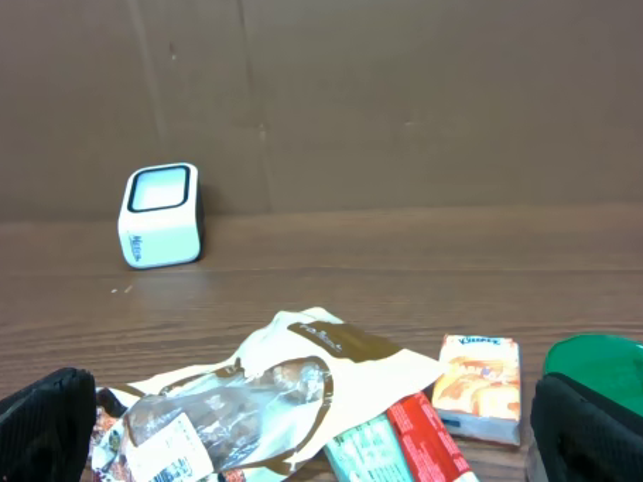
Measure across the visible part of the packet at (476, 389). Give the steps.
Actual size: about 5.2 cm
Edges: (434, 387), (519, 391)
Size in pixels = sqrt((519 - 434)^2 + (391 - 387)^2) = 85 px
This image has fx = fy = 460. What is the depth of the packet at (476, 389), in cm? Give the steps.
Distance from the camera = focal length * actual size / size in pixels = 460 * 5.2 / 85 = 28.1 cm
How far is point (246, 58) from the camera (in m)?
0.572
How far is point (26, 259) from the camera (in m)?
0.597
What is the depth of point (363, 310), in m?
0.423
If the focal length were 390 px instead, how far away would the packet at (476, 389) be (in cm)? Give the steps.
Distance from the camera = focal length * actual size / size in pixels = 390 * 5.2 / 85 = 23.9 cm
